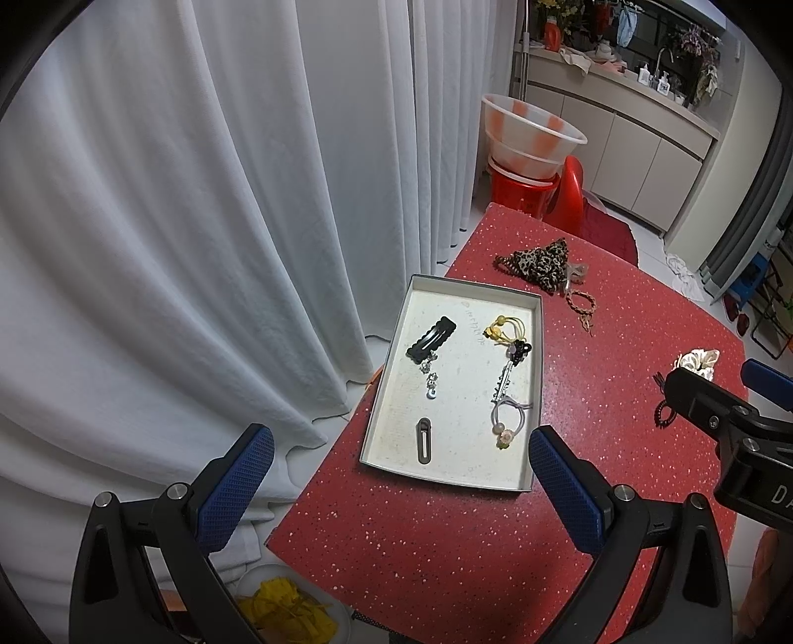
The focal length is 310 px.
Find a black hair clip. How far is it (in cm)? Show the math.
Position in the image: (444, 327)
Opposite edges: (412, 359), (451, 321)
Size in the image = sqrt((451 - 412)^2 + (359 - 321)^2) = 54 px
Real size: about 8.2 cm
Distance from the camera = focal length * real size / size in the image = 310 * 8.2 / 54 = 47.1 cm
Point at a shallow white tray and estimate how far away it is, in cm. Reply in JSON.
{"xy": [466, 457], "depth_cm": 35.9}
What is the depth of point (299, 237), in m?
0.475
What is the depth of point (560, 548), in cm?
28.4
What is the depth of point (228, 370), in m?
0.425
